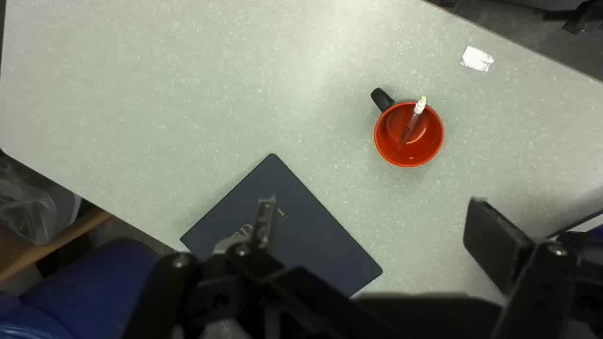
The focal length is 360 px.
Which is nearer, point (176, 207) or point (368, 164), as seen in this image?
point (368, 164)

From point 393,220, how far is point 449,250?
10.4cm

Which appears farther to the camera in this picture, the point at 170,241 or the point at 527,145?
the point at 170,241

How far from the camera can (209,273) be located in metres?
0.112

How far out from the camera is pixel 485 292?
1.995 feet

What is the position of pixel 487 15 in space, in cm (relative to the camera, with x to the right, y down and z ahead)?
(56.0, -46.3, 107.1)

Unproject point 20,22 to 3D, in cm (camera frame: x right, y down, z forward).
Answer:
(-53.4, -28.0, 67.8)

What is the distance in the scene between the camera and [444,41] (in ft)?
1.650

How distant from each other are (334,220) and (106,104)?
1.606 feet

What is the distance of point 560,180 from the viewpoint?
0.520 meters

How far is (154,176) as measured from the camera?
71.5cm

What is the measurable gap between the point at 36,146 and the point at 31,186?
0.443 meters

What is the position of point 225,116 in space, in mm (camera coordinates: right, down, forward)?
(-136, -94, 634)

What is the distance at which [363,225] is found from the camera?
24.78 inches

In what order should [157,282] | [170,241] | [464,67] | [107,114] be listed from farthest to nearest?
[170,241] → [107,114] → [464,67] → [157,282]

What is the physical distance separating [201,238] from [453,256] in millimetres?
476

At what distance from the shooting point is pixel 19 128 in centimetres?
76.7

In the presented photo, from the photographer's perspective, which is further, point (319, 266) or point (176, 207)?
point (176, 207)

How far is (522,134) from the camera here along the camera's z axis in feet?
1.684

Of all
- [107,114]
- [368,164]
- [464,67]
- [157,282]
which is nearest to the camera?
[157,282]

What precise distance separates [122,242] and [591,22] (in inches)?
67.53

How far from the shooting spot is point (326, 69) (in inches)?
22.10

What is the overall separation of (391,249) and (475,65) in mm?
326
